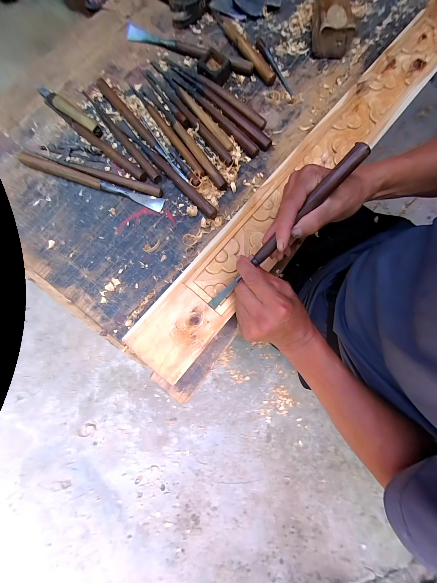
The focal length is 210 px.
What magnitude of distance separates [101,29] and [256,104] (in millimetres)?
337

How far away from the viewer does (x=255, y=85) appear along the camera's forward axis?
0.415m

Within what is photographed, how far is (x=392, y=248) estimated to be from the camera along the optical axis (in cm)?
31.0

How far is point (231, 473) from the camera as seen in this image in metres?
0.686

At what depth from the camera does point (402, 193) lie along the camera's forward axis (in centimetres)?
30.3

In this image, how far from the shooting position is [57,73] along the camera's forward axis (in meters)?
0.409

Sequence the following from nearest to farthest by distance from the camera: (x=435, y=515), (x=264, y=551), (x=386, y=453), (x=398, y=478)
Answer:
1. (x=435, y=515)
2. (x=398, y=478)
3. (x=386, y=453)
4. (x=264, y=551)

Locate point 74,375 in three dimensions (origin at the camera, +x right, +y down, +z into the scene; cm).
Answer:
(-50.6, 29.6, 74.8)

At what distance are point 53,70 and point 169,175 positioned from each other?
1.074 ft

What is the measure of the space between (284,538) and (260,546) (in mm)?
74

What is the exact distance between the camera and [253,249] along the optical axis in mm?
321

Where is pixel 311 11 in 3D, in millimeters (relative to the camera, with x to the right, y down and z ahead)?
(198, -592, 449)

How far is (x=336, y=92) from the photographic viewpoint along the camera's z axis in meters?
0.419

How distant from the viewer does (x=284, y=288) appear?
279 millimetres

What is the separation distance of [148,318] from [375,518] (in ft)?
3.142

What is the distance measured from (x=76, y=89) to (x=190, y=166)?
0.272m

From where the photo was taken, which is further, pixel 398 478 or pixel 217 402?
pixel 217 402

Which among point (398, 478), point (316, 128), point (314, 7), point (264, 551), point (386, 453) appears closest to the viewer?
point (398, 478)

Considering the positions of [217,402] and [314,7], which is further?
[217,402]

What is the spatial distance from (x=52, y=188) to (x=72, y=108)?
0.146m

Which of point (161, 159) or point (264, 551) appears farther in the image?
point (264, 551)

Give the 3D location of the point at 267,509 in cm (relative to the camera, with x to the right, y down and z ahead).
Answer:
(15.5, 68.8, 67.2)

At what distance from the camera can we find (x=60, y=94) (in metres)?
0.395
